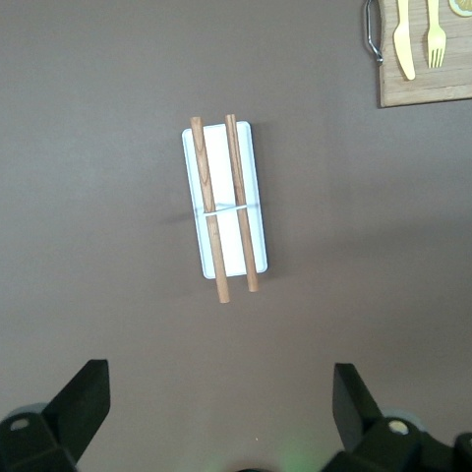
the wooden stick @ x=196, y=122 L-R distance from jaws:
left: 5.1 cm
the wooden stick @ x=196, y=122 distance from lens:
46.5 cm
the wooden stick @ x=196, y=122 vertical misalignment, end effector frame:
up: 17.9 cm
